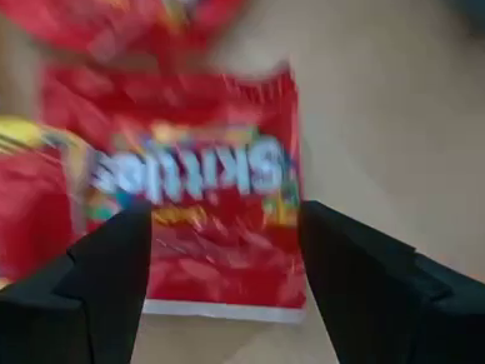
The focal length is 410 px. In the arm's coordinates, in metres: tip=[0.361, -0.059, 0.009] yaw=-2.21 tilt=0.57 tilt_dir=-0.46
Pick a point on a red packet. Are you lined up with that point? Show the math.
Red packet: at (193, 195)
Where the gripper would land: (227, 211)
Offset right in the image ≈ -0.009 m
Offset up in the image ≈ 0.004 m
Image right, in the arm's axes = (cos(yaw), sin(yaw)) = (cos(-2.21), sin(-2.21)) = (-0.597, -0.803)
Image up, in the arm's axes = (-sin(yaw), cos(yaw)) = (0.803, -0.597)
Move = offset right * image right + offset up * image up = -0.009 * (-0.597, -0.803) + 0.004 * (0.803, -0.597) = (0.009, 0.005) m
Goal = tip + move = (0.361, -0.059) + (0.009, 0.005) = (0.370, -0.054) m
Length of the move = sqrt(0.009^2 + 0.005^2) = 0.010 m
Lined up (within 0.02 m)? 0.010 < 0.02, so yes
